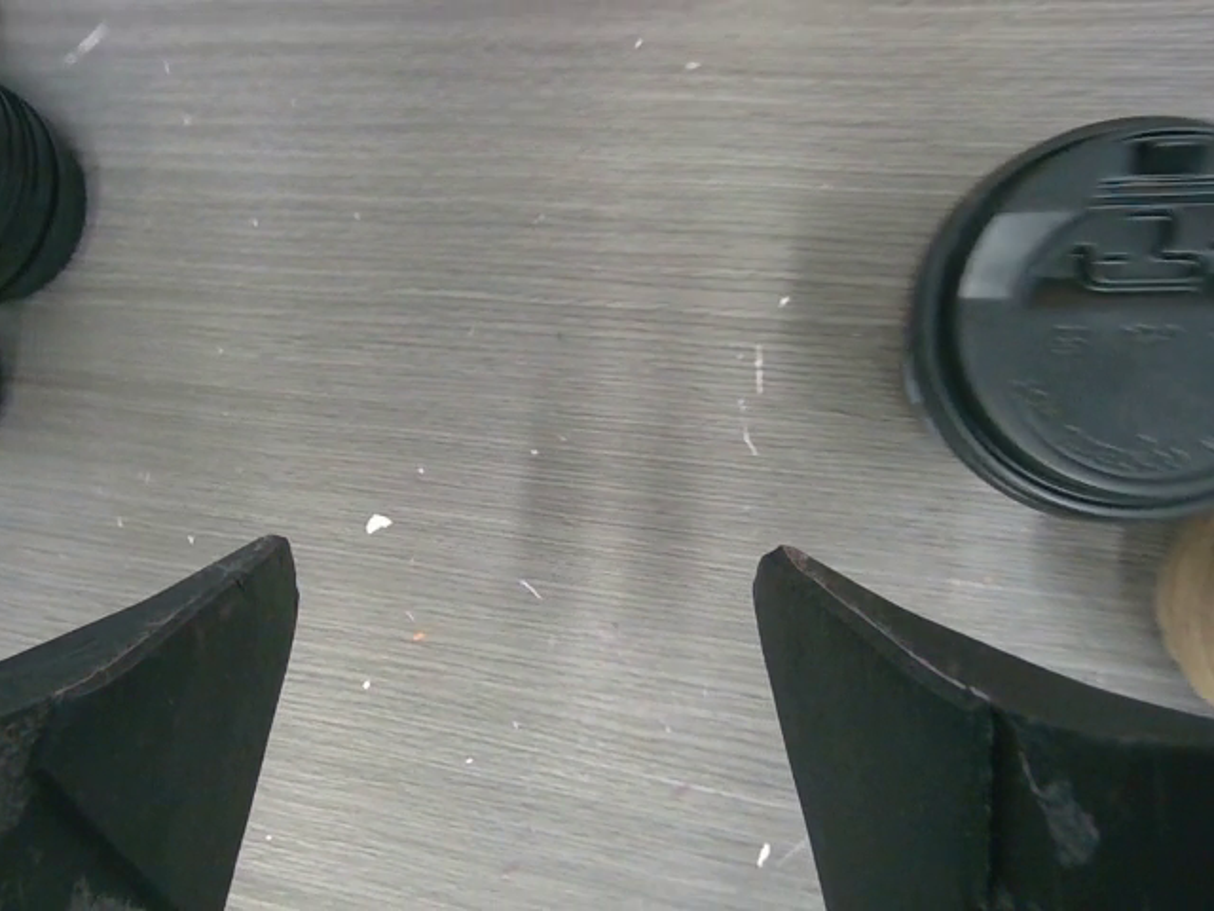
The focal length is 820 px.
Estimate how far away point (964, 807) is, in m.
0.078
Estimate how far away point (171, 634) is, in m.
0.100
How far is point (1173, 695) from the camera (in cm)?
26.1
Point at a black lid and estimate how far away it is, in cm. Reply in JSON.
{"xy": [1133, 340], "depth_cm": 17.3}
